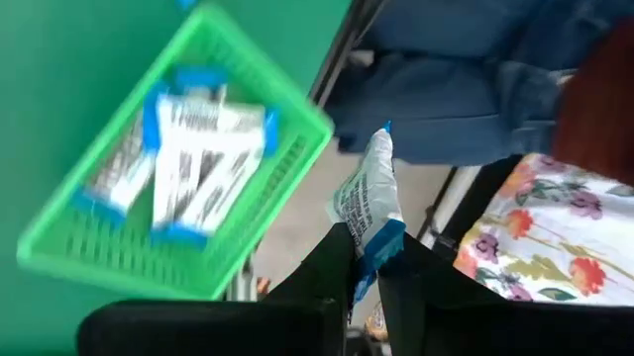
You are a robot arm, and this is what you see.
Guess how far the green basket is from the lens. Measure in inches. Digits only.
6.8
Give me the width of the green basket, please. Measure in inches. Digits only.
6.0
